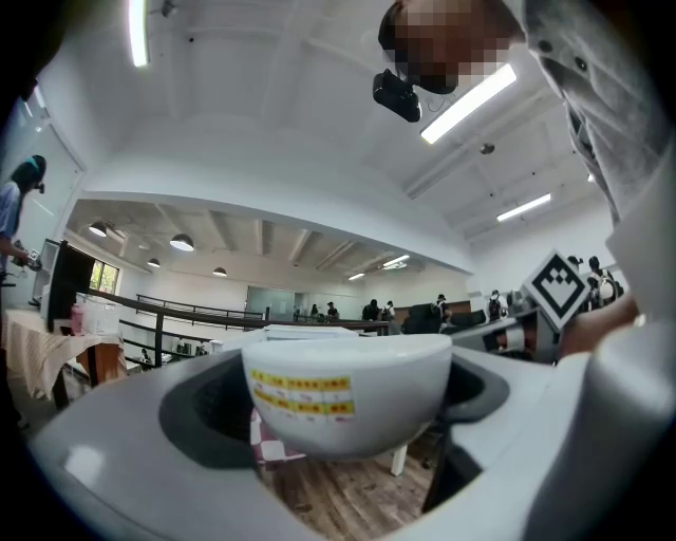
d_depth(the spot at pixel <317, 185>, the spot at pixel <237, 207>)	0.51 meters
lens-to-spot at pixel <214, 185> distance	1.43 meters
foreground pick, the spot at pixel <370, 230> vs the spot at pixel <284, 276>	the spot at pixel <370, 230>
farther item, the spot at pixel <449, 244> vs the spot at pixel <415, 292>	the spot at pixel <415, 292>
